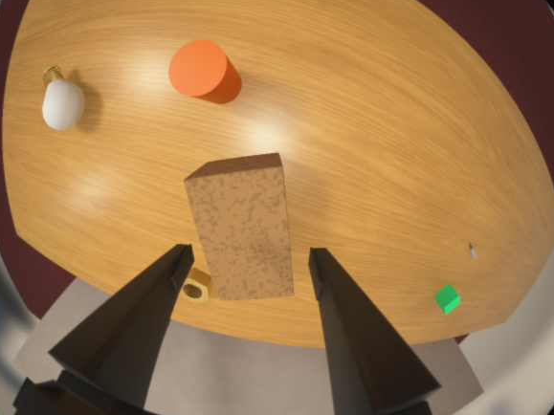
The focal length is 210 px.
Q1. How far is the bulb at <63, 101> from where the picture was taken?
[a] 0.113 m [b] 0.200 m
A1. a

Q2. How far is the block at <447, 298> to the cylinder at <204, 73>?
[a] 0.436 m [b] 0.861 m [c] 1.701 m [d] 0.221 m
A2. a

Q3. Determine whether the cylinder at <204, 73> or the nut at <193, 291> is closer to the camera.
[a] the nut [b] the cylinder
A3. b

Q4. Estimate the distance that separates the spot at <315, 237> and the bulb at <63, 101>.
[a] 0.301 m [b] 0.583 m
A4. a

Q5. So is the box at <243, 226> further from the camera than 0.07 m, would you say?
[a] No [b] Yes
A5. b

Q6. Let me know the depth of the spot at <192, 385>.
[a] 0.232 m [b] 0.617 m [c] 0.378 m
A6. c

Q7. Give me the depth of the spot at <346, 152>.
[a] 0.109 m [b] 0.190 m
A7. b

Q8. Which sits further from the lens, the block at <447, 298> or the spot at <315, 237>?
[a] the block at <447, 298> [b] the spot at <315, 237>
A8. a

